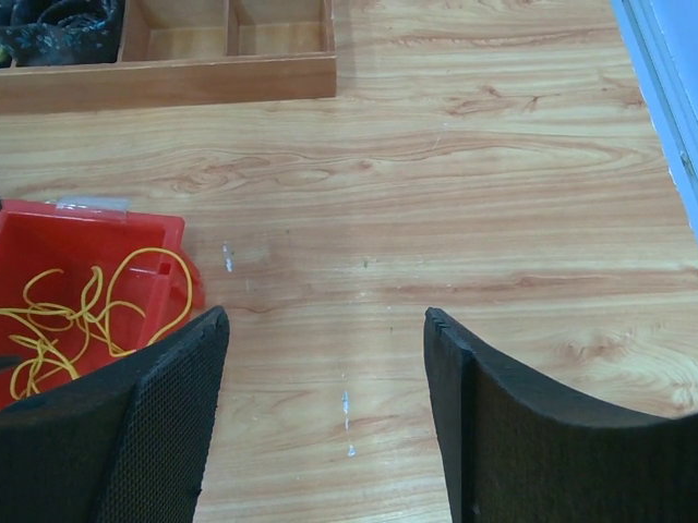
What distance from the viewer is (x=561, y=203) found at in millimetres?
386

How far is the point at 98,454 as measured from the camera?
70 mm

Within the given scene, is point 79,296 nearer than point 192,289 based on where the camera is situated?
No

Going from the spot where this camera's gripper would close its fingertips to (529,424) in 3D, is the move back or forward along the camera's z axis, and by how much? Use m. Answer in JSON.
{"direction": "back", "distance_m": 0.083}

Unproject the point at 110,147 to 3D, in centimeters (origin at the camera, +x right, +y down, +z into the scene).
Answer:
(-20.4, -9.8, 39.7)

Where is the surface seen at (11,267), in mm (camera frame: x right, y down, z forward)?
(-213, 4, 292)

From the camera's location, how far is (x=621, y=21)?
0.47 meters

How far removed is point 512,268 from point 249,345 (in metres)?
0.21

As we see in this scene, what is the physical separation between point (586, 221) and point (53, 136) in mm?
455

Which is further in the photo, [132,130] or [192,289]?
[132,130]

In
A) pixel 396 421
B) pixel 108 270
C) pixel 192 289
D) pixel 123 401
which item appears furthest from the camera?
pixel 108 270

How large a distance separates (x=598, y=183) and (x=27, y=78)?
47.4 centimetres

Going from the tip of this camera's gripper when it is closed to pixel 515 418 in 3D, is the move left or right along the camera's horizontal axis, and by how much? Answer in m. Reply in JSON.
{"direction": "right", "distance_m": 0.032}

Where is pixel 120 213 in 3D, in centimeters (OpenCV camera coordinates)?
(-14.2, -3.0, 28.9)

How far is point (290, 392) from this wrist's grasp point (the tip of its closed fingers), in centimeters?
19.8

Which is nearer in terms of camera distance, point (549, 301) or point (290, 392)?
point (290, 392)

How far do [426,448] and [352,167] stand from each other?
8.87 inches

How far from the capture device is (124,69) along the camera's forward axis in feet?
1.21

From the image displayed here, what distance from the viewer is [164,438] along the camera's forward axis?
95 mm

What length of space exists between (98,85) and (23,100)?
0.232 feet

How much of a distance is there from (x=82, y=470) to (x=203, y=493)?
276mm

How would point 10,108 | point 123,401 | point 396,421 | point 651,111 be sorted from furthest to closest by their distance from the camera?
point 651,111 > point 10,108 > point 396,421 > point 123,401

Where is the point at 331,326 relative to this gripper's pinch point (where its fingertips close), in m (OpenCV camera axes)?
(-0.006, 0.029, 0.197)

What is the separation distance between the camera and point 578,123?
1.359ft

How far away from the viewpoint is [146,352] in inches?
4.07

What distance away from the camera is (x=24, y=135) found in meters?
0.40

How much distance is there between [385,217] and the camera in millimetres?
379
